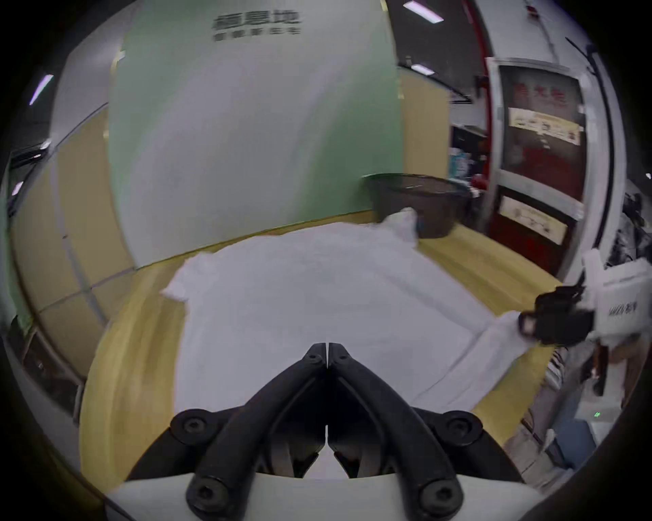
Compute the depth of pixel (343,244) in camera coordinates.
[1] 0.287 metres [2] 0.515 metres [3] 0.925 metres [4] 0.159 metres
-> 2
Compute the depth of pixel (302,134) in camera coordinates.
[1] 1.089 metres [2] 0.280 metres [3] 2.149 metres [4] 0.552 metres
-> 4
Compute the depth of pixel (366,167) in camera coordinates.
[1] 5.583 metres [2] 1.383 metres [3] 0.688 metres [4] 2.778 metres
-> 3
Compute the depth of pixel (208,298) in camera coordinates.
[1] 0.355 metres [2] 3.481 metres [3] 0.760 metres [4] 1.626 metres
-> 1
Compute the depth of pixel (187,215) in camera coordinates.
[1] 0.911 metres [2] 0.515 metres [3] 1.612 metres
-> 2
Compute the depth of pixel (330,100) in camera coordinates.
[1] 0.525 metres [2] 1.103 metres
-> 1
